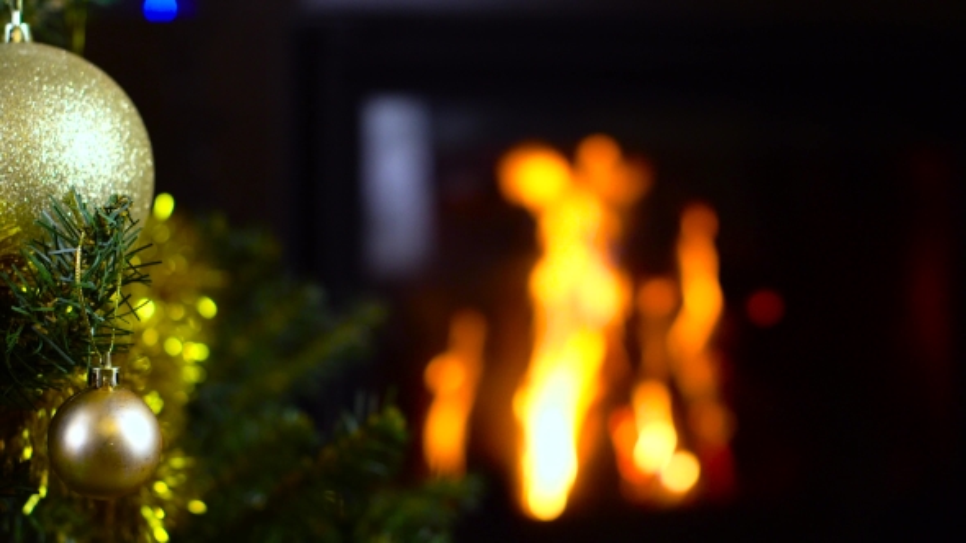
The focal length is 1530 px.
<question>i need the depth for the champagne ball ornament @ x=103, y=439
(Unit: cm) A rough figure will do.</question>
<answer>53</answer>
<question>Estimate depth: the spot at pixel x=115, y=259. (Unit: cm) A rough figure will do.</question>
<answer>54</answer>
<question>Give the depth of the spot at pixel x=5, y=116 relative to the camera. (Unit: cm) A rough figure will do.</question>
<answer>55</answer>
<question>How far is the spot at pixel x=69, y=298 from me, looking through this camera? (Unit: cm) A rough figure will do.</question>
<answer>54</answer>
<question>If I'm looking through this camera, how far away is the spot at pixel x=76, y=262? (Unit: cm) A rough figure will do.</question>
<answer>54</answer>
